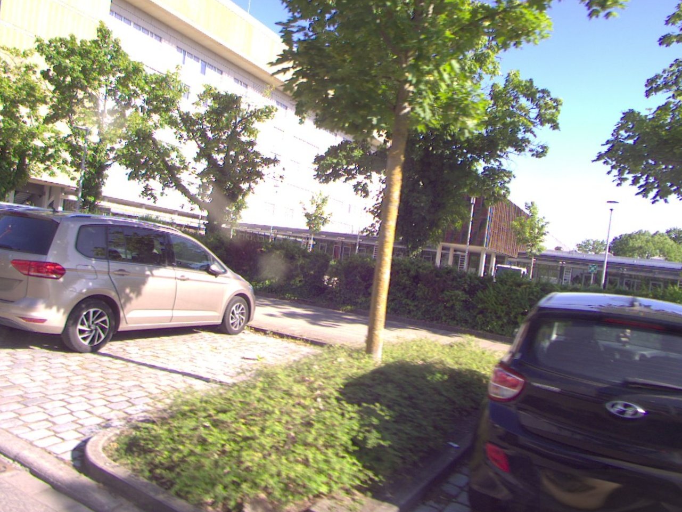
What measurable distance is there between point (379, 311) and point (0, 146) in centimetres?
2782

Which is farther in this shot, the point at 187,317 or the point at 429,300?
the point at 429,300

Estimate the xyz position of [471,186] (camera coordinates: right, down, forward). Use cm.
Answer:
(359, -183, 1461)

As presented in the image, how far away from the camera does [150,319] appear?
7.13 metres

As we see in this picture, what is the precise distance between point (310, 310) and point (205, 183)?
5.25 m

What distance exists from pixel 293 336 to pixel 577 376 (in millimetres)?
6480

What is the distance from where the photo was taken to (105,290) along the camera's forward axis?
639 cm

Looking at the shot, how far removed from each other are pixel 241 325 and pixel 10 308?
3.75 m

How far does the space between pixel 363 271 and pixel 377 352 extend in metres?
9.10

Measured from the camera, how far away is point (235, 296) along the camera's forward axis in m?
8.81

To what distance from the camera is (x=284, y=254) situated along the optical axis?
15045 mm

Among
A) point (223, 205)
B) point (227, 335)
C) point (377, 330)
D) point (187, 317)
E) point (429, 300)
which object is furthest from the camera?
point (223, 205)

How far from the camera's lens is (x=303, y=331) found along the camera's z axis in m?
9.41

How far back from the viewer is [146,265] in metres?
7.02

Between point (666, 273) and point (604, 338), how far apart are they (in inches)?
1969

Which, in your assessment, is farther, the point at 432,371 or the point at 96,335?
the point at 96,335

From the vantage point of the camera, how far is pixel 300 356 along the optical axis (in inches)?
296

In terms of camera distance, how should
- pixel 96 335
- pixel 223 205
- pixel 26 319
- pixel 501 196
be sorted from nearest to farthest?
1. pixel 26 319
2. pixel 96 335
3. pixel 501 196
4. pixel 223 205

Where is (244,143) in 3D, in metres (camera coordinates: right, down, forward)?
(-2.78, -3.13, 15.25)

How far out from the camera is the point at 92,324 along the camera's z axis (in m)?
6.27

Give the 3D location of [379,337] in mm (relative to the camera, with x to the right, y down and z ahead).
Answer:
(368, 756, 5038)

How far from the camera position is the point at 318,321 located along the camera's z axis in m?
10.8
